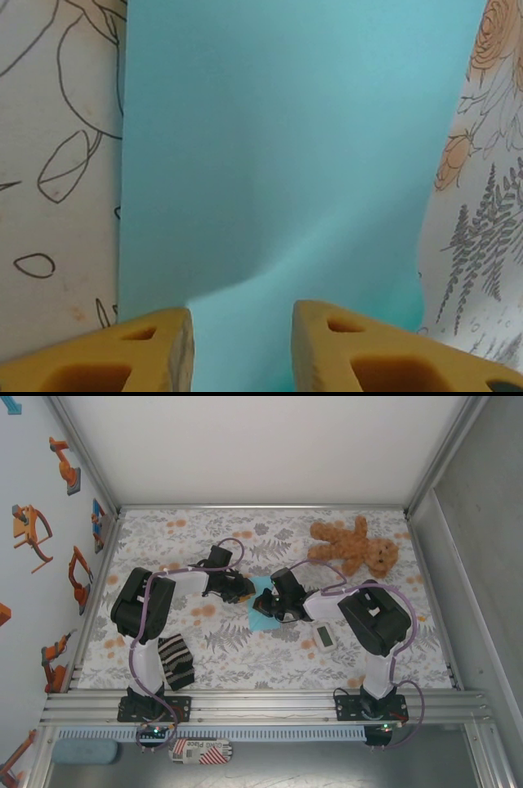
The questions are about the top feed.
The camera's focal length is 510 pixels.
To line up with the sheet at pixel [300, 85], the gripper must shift right.
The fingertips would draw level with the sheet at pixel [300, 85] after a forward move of 17 millimeters.
